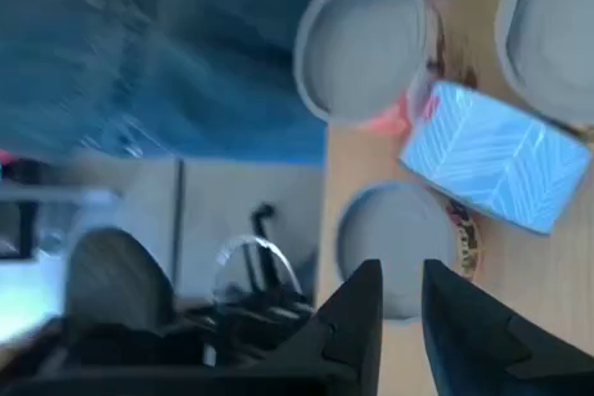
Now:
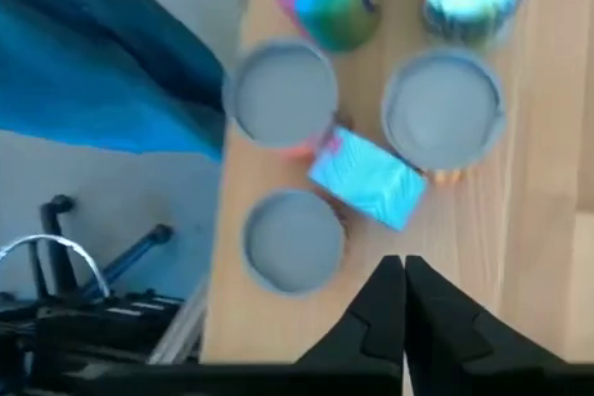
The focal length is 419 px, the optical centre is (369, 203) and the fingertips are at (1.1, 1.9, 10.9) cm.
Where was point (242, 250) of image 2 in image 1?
[334, 257]
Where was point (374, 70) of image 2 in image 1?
out of view
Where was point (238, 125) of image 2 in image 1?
[314, 103]
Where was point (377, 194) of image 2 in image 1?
[494, 176]
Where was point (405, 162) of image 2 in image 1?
[544, 119]
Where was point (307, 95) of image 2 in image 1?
[391, 46]
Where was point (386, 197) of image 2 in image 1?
[511, 179]
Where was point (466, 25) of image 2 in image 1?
out of view
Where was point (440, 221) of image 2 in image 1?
out of view
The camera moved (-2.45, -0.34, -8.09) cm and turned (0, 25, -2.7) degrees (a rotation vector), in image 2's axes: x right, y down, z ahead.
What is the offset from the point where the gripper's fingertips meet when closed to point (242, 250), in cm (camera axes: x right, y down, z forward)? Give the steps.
In image 1: (334, 257)
Lens distortion: small
Without the rotation = (334, 257) rotated by (0, -25, 2.7) degrees = (126, 258)
Shift in x = 126 - 242 = -116 px
Pixels from centre = 126 - 369 = -243 px
Depth = (focal length * move right - pixels from centre * move ahead) / shift = (419 * (-2.45) - (-243) * (-8.09)) / (-116) = (-1026.55 - 1965.87) / (-116) = -2992.42 / (-116) = 25.8 cm
Right of the camera = (x - centre x) * depth / focal length = (242 - 369) * 25.8 / 419 = -7.8 cm
Down from the camera = (y - centre y) * depth / focal length = (250 - 203) * 25.8 / 419 = 2.9 cm
From the fingertips = (right, down, depth) - fingertips = (-7.8, 2.9, 25.8) - (1.1, 1.9, 10.9) = (-8.9, 1.0, 14.9) cm
Between the fingers? no
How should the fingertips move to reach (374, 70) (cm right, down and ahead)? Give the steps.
In image 1: out of view, so can't triangulate
Estimated depth ~ 28.7 cm
Right of the camera = (x - centre x) * depth / focal length = (374 - 369) * 28.7 / 419 = 0.3 cm
Down from the camera = (y - centre y) * depth / focal length = (70 - 203) * 28.7 / 419 = -9.1 cm
From the fingertips = (right, down, depth) - fingertips = (0.3, -9.1, 28.7) - (1.1, 1.9, 10.9) = (-0.8, -11.0, 17.8) cm
Between the fingers? no
